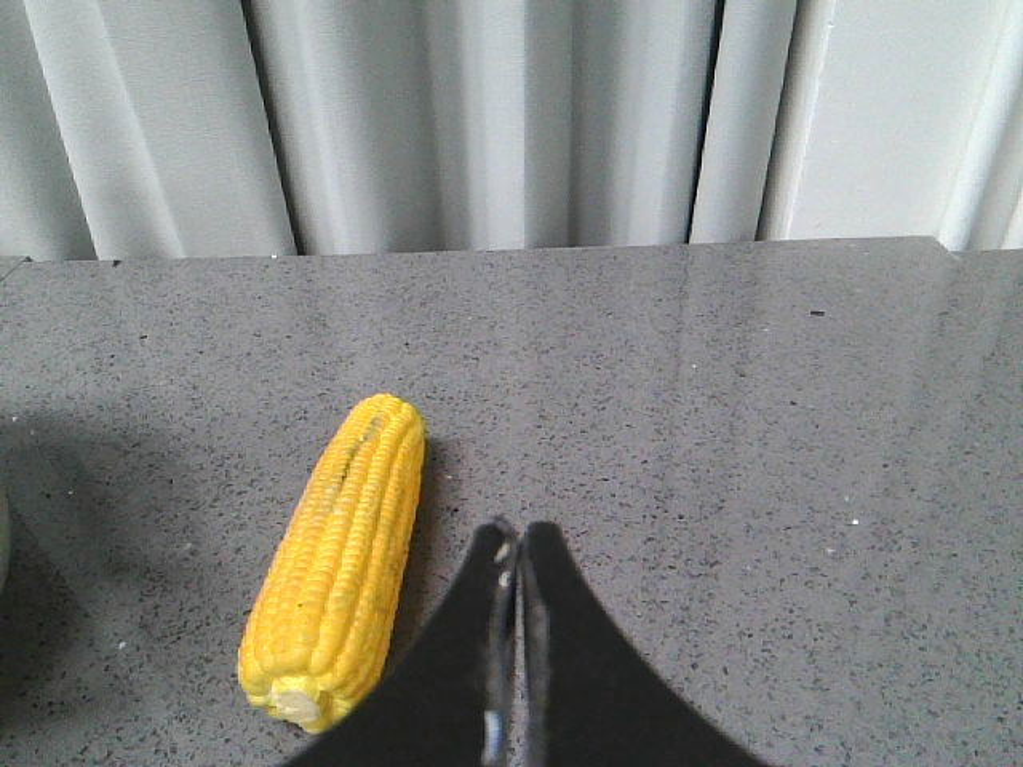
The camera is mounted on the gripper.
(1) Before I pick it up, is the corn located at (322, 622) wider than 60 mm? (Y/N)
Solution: N.
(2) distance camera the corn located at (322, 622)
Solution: 0.262 m.
